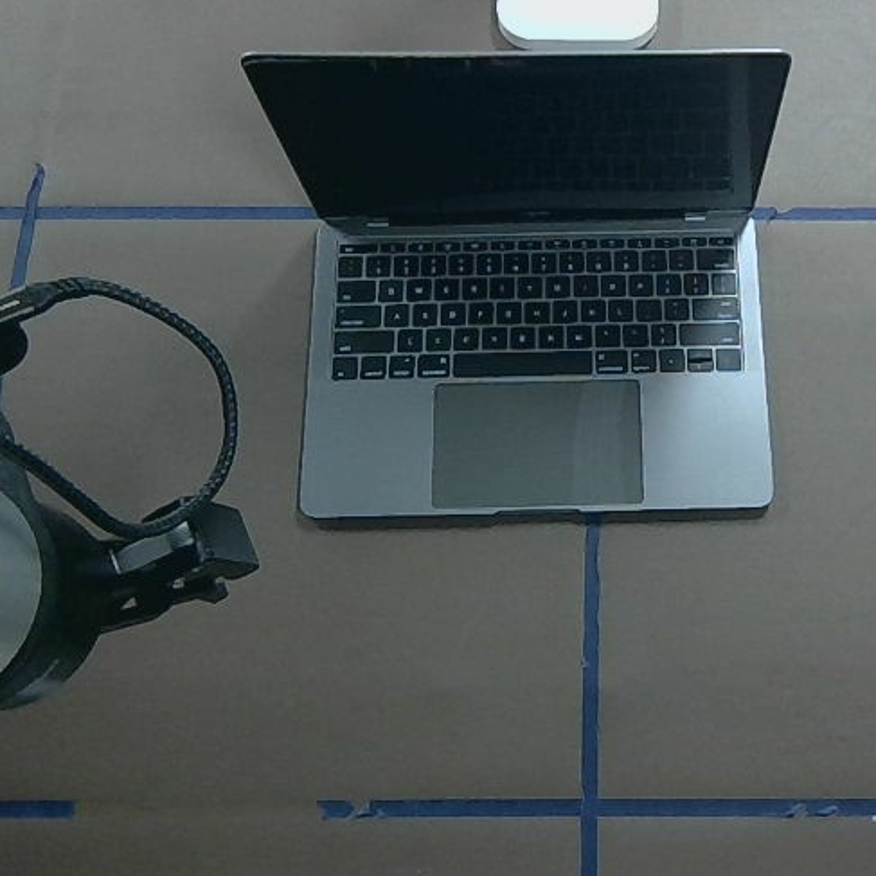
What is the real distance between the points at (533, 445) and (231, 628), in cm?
22.2
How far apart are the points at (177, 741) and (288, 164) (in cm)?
39.4
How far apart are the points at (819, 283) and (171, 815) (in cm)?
53.9
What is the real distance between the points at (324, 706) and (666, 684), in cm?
21.2
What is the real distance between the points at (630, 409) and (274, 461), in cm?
23.8
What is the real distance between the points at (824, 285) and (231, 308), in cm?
41.3
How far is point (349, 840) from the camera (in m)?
0.747
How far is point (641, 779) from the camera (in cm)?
76.1
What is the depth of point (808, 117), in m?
0.928
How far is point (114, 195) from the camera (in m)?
0.900
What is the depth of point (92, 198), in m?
0.898
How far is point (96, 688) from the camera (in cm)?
78.1
